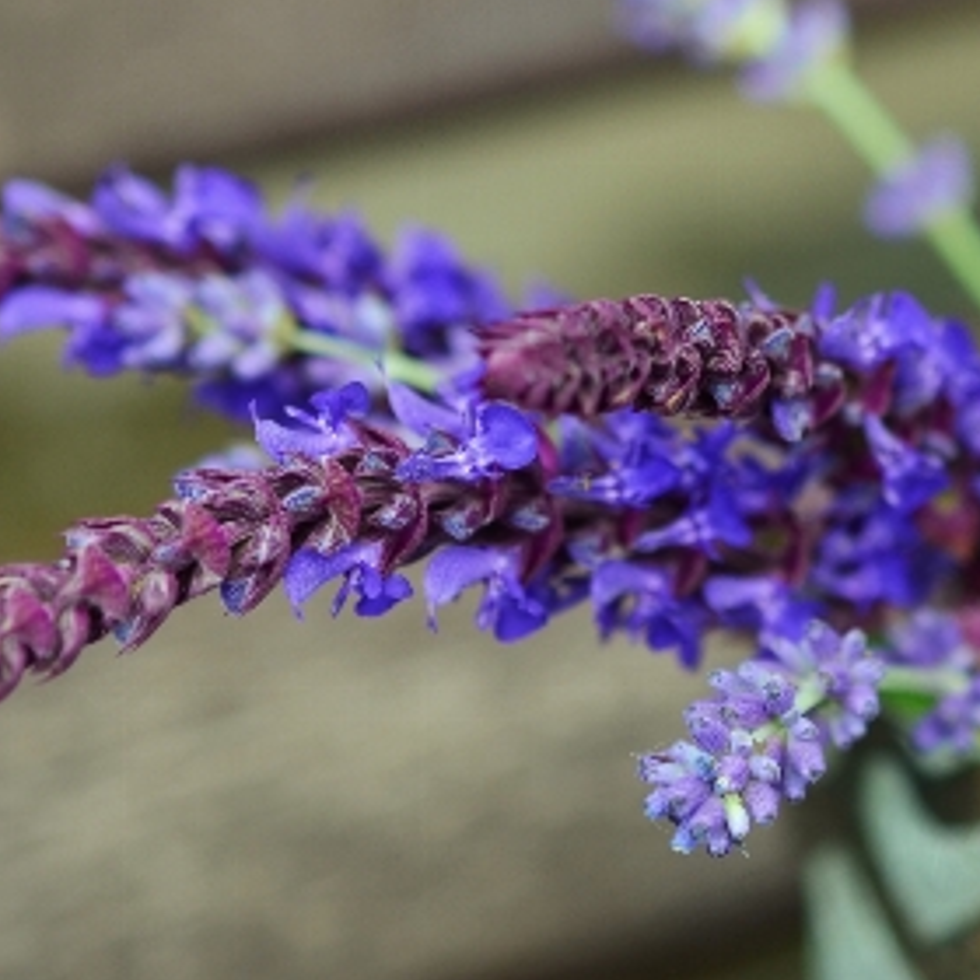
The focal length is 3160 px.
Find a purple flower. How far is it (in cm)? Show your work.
Pixel: (757, 740)
Endpoints: (673, 824), (862, 638)
Size in the image = √((862 - 673)² + (824 - 638)²) = 265 px
Real size ≈ 2.0 cm
Distance from the camera = focal length · real size / size in the image = 3160 · 2.0 / 265 = 23.8 cm
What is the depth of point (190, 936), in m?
0.38
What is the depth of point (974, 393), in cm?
26.9
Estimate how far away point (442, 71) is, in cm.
40.8
